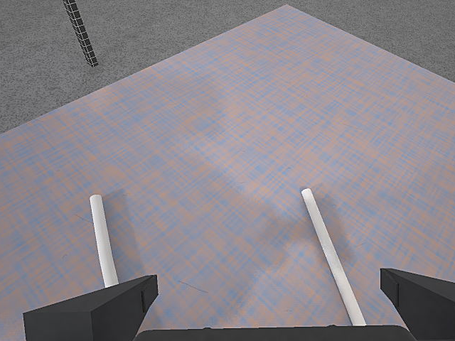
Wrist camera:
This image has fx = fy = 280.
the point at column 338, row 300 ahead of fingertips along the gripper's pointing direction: 34 mm
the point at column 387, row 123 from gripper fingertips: 202 mm
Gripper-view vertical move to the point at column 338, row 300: down
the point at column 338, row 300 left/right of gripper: right
